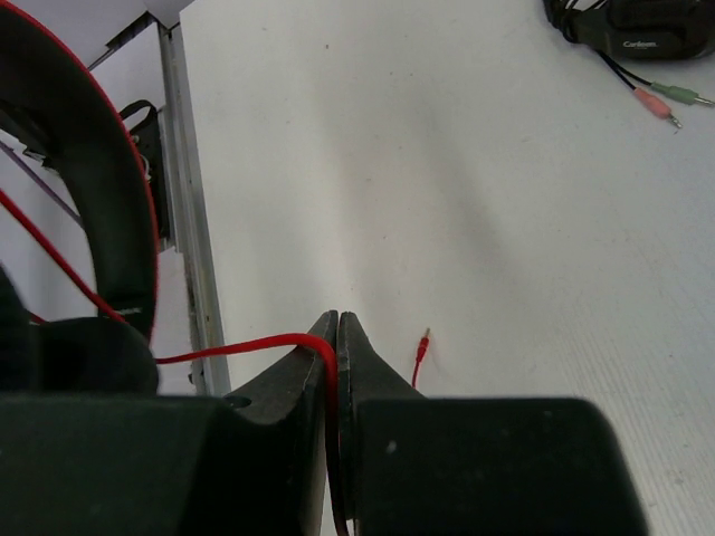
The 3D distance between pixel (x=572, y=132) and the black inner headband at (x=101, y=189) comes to 35.5 cm.
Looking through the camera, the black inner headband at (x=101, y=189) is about 22.2 cm away.
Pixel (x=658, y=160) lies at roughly 33.4 cm from the camera.
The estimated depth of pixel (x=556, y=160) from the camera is 36.8 cm.
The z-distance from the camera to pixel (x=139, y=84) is 67.0 cm.
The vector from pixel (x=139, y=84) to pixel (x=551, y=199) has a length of 63.1 cm.
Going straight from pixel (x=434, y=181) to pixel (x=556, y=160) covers 10.7 cm.
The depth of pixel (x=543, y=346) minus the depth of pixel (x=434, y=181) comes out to -7.9 cm.
